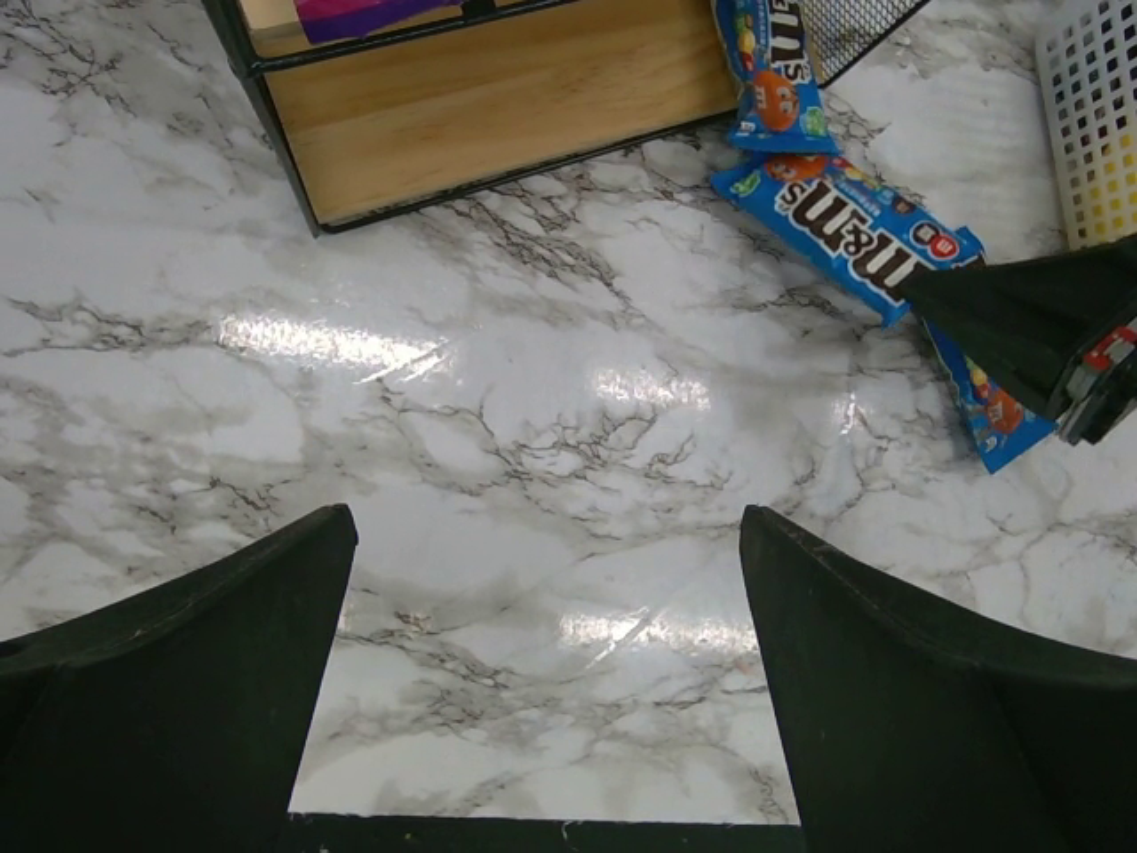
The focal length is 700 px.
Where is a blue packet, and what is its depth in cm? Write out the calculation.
Location: (871, 239)
Opposite edges: (811, 260), (873, 182)
Apparent size = sqrt((873 - 811)^2 + (260 - 182)^2) = 100 px
Actual size ≈ 4.8 cm
Depth = focal length * actual size / apparent size = 700 * 4.8 / 100 = 33.6 cm
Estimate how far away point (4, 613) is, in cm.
31.5
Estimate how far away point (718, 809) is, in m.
0.396
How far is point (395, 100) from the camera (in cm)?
33.4
